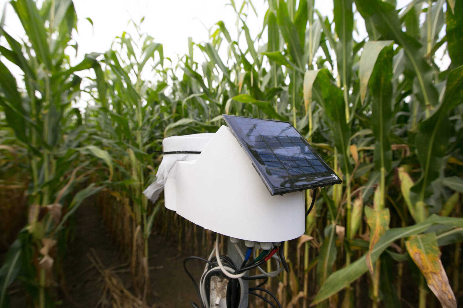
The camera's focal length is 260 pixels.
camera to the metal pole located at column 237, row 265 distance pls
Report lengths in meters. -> About 0.524 m
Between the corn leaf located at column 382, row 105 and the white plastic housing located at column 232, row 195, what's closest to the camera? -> The white plastic housing
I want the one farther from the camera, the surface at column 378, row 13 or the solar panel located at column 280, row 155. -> The surface at column 378, row 13
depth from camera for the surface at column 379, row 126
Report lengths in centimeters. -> About 76.7 cm
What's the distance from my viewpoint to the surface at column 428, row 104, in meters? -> About 0.747 m
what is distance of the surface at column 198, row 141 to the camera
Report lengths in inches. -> About 19.9 in
